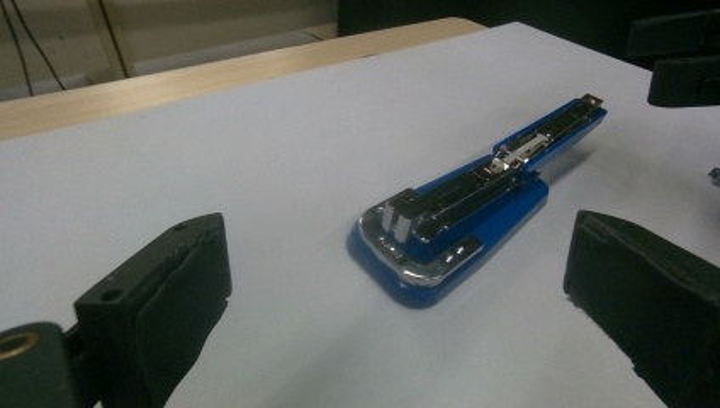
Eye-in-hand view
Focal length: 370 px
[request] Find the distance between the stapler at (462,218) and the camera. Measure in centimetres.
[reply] 18
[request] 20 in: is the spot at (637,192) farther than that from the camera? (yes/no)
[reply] no
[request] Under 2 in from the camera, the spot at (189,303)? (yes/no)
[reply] no
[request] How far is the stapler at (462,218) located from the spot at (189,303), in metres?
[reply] 0.14
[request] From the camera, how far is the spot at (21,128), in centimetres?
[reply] 27
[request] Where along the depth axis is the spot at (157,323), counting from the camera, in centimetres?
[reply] 6
